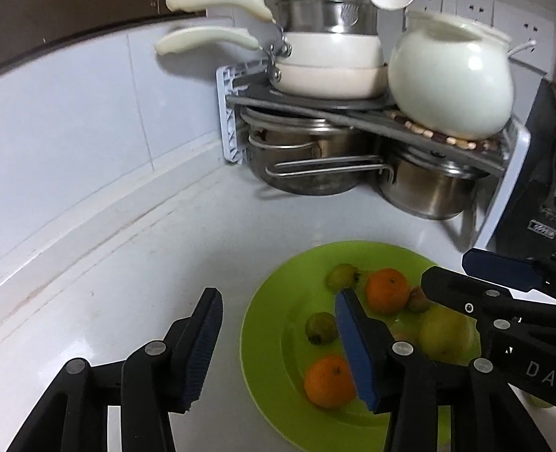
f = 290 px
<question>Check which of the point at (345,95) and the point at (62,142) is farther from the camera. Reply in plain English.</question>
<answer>When the point at (345,95) and the point at (62,142) are compared by camera distance, the farther is the point at (345,95).</answer>
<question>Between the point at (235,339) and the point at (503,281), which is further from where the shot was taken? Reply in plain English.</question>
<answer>Comparing the point at (503,281) with the point at (235,339), the object at greater depth is the point at (235,339).</answer>
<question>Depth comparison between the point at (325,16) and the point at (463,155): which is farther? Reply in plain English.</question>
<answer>Of the point at (325,16) and the point at (463,155), the one sitting further away is the point at (325,16).</answer>
